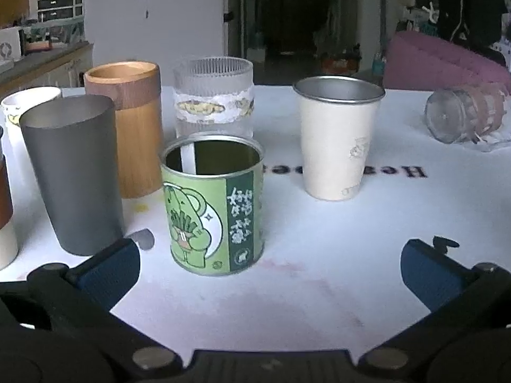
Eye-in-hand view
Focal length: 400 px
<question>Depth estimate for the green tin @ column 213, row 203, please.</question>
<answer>244 mm</answer>
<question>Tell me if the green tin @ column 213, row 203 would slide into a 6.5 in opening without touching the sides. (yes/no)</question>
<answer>yes</answer>
